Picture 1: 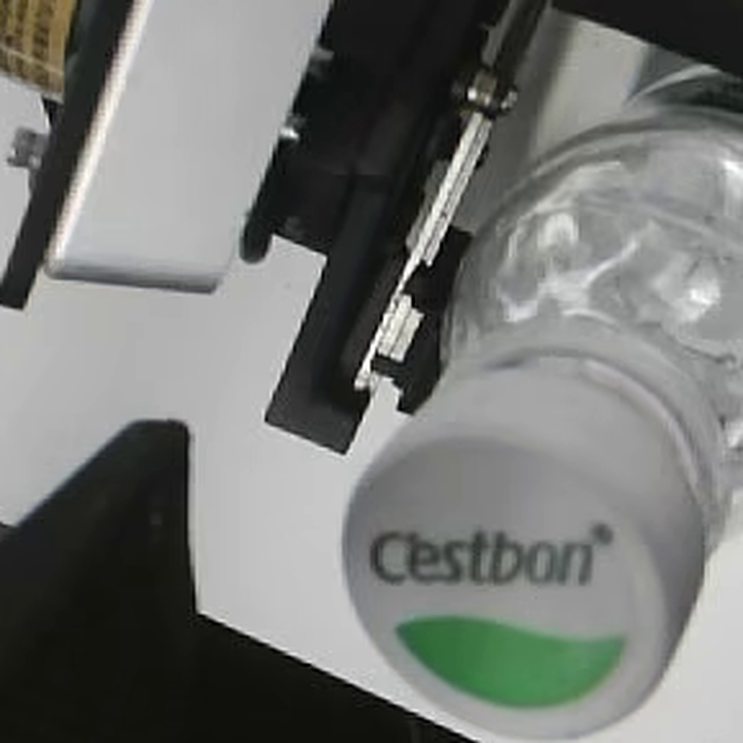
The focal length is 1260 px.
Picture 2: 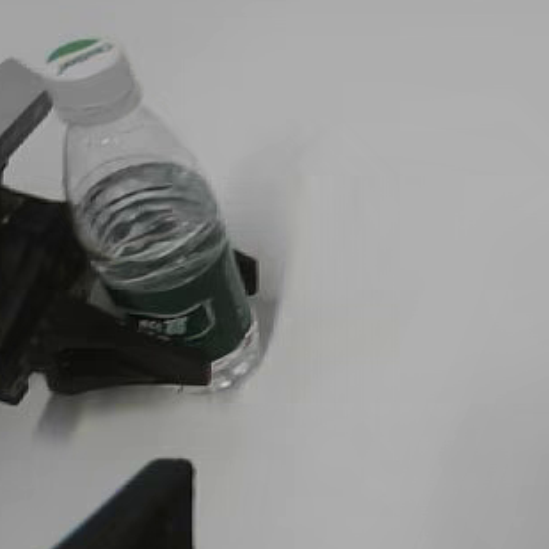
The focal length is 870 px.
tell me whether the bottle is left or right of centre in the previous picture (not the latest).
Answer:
right
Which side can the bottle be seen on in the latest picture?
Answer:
left
